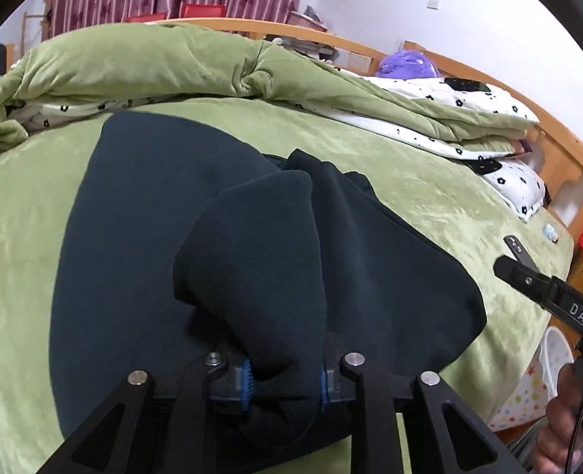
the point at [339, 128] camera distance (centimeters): 53.3
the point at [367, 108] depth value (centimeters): 55.5
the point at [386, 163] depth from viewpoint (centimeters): 44.0
